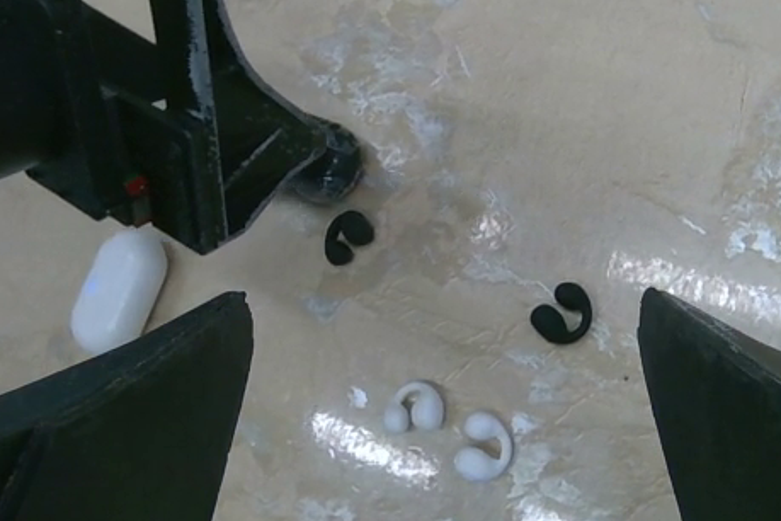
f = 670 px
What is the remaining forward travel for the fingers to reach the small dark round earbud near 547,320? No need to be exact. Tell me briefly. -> About 7 cm along the axis.
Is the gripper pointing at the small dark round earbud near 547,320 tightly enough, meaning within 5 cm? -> no
